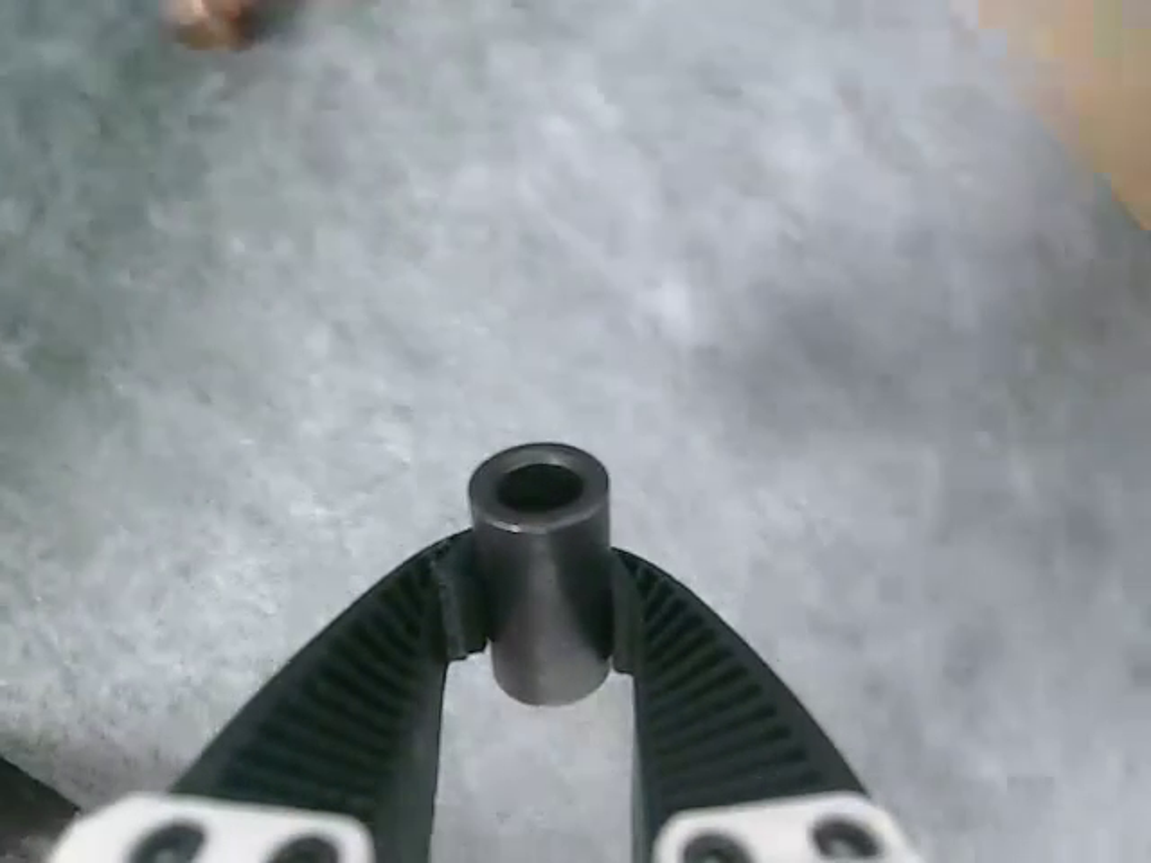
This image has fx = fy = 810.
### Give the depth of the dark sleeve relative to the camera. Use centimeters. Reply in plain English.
Estimated at 11.3 centimetres.

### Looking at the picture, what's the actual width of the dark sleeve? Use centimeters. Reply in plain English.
Around 1.9 centimetres, I'd say.

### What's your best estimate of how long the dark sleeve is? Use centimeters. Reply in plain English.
Around 4.1 centimetres long.

